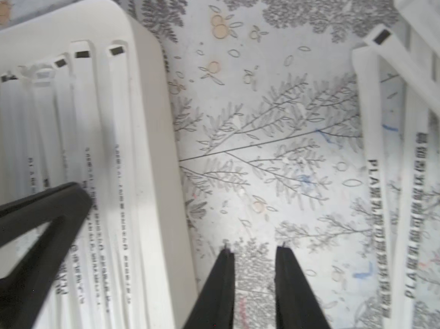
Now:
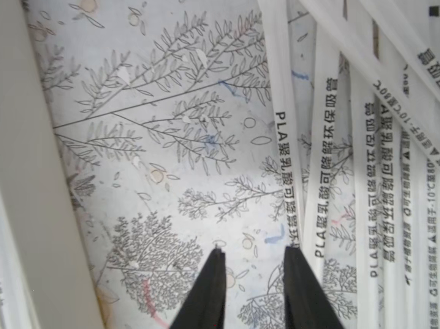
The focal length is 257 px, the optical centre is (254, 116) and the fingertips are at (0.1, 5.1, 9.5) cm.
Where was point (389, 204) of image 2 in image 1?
out of view
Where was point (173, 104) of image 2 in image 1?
[275, 147]
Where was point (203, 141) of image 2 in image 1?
[299, 180]
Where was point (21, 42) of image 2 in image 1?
[163, 95]
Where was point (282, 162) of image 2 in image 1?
[373, 204]
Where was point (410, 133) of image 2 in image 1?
out of view
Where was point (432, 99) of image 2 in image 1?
out of view
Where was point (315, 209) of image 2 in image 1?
[406, 250]
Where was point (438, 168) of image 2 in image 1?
out of view
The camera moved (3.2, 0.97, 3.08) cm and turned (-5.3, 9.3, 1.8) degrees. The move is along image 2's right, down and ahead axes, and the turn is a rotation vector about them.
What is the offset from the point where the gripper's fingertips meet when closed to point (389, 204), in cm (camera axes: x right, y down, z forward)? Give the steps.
Same point in image 1: out of view, so can't triangulate
Depth ≈ 13.6 cm
Right of the camera ≈ 7.2 cm
Down from the camera ≈ 4.4 cm
From the fingertips = (right, down, depth) − fingertips = (7.2, 4.4, 13.6) − (0.1, 5.1, 9.5) = (7.1, -0.7, 4.1) cm
Would closing now pinch that exact spot? no
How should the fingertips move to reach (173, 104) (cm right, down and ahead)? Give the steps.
Same point in image 1: (275, 147)
Lens distortion: small
Corrected for the turn = (275, 147) rotated by (5.3, -9.3, -1.8) degrees = (234, 123)
Parallax in x = 234 − 173 = 61 px
Pixels from centre = 234 − 254 = -20 px
Depth = (focal length × move right − pixels from centre × move ahead) / parallax = (257 × 3.2 − (-20) × 3.08) / 61 = (822.4 − (-61.6)) / 61 = 884 / 61 = 14.5 cm
Right of the camera = (x − centre x) × depth / focal length = (173 − 254) × 14.5 / 257 = -4.6 cm
Down from the camera = (y − centre y) × depth / focal length = (104 − 116) × 14.5 / 257 = -0.7 cm
From the fingertips = (right, down, depth) − fingertips = (-4.6, -0.7, 14.5) − (0.1, 5.1, 9.5) = (-4.7, -5.8, 5.0) cm
Would closing now pinch that exact spot? no
